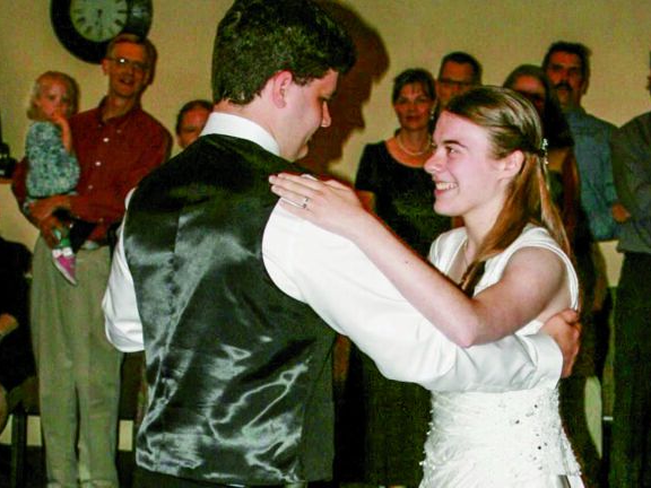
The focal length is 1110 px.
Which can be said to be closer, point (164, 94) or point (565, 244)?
point (565, 244)

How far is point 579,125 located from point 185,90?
2109mm

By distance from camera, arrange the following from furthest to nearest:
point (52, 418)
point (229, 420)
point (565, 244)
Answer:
point (52, 418) → point (565, 244) → point (229, 420)

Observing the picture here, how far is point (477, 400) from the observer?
2.37 metres

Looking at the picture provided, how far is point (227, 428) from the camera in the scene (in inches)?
72.6

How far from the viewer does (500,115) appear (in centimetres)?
246

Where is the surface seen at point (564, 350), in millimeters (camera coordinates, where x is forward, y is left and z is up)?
(2257, -486, -217)

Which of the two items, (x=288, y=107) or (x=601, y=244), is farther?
(x=601, y=244)

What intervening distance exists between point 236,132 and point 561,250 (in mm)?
850

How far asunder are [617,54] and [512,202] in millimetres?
3373

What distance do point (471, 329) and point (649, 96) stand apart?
3.99m

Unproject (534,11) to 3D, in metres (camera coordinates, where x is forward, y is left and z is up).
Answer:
(5.65, -1.06, 1.18)

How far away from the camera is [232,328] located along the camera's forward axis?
1840mm

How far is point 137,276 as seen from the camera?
194 centimetres

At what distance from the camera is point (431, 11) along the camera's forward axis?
18.9 feet

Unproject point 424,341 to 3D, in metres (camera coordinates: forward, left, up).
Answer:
(1.89, -0.17, -0.17)

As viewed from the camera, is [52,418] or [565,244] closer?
[565,244]

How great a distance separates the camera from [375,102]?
5.84 metres

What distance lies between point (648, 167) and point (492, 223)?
232 cm

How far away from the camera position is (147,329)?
6.33 ft

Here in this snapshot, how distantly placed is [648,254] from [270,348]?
3.07 m

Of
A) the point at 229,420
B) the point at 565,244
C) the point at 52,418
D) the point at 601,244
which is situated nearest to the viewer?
the point at 229,420

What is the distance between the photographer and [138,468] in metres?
1.94
